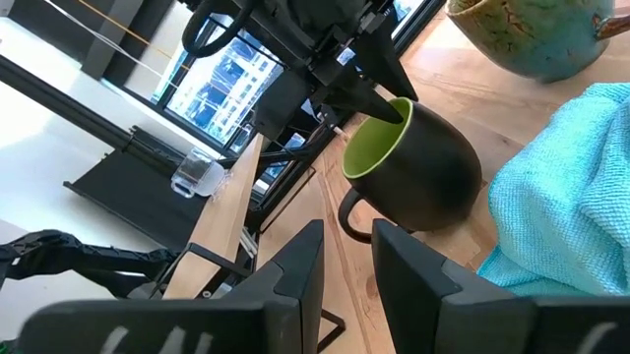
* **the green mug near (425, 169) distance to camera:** 10.0 inches
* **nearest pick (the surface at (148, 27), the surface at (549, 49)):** the surface at (549, 49)
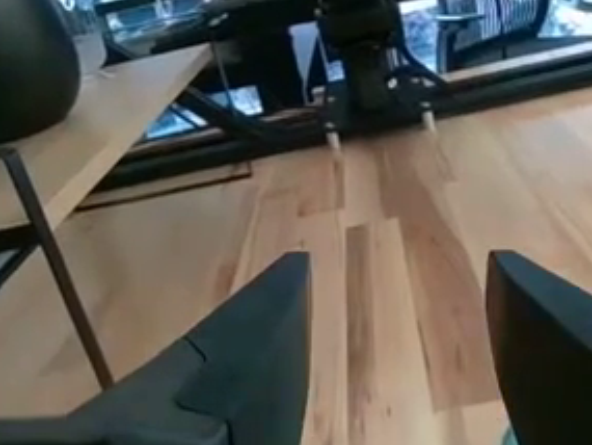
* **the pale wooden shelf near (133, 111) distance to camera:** 18.6 inches
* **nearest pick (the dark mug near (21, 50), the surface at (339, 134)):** the dark mug near (21, 50)
